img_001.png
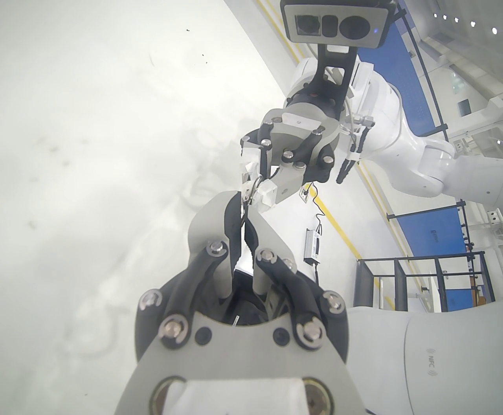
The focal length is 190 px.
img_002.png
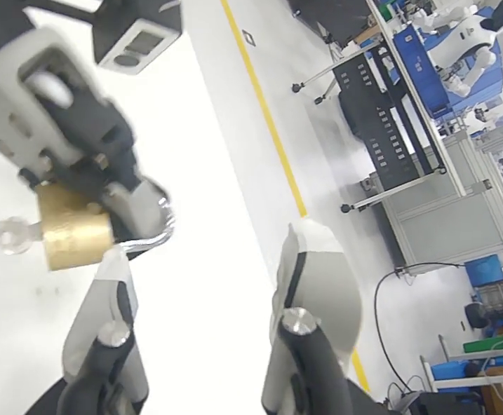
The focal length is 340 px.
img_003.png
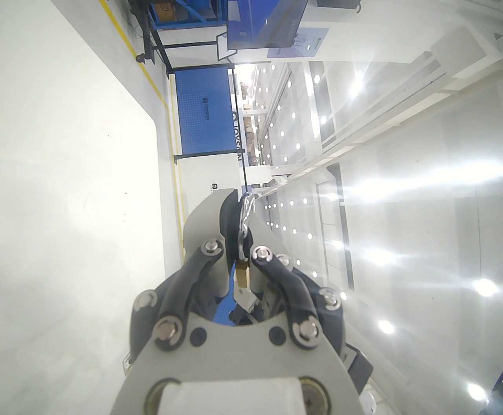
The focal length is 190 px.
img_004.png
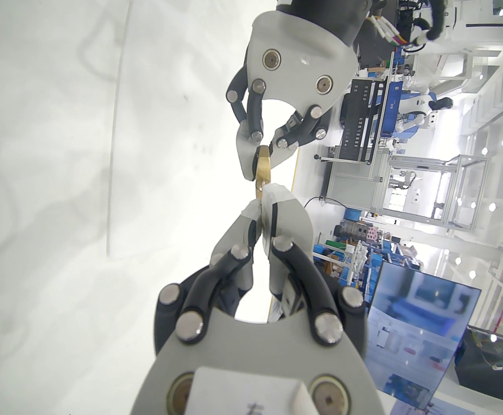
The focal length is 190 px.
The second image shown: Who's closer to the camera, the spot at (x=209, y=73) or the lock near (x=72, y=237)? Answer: Pretty sure it's the lock near (x=72, y=237).
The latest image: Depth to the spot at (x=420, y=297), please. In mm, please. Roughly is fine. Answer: Depth: 1611 millimeters.
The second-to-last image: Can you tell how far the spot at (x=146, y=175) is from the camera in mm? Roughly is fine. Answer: The depth is 560 millimeters.
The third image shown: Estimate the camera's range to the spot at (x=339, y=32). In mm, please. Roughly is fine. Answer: 2520 millimeters.
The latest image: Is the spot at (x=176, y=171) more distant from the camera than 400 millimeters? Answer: Nope
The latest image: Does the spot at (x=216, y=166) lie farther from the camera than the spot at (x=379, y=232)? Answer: Nope
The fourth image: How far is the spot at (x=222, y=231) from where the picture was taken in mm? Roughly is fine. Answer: Around 358 millimeters.
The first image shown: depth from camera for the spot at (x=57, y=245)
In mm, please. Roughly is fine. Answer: That's 163 millimeters.
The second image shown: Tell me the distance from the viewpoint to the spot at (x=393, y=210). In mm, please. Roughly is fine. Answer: About 3279 millimeters from the camera.
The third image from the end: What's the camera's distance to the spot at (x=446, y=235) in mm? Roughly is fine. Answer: 3003 millimeters.
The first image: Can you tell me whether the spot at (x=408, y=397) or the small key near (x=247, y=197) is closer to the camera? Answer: Should be the small key near (x=247, y=197).
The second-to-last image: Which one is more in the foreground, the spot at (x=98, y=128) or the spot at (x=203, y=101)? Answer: The spot at (x=98, y=128) is the nearer one.
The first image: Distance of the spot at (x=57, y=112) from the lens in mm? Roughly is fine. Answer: About 181 millimeters.
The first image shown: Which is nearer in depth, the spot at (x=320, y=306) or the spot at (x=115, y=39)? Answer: That would be the spot at (x=320, y=306).
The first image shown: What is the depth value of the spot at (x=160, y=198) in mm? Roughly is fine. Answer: Its depth is about 239 millimeters.
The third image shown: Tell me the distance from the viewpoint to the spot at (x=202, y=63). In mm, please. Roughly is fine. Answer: 3081 millimeters or so.
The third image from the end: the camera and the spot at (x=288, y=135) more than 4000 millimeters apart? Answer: Nope
